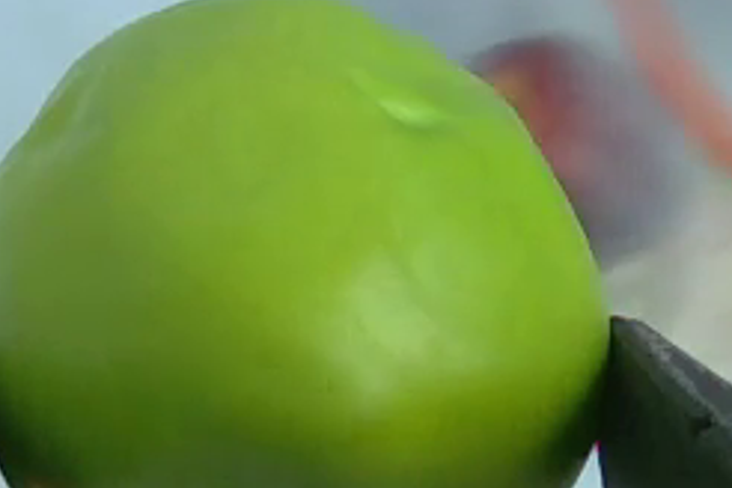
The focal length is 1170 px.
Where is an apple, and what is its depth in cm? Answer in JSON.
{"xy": [287, 299], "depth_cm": 10.9}
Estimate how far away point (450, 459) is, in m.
0.115
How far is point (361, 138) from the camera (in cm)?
11.6
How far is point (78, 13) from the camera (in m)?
0.483
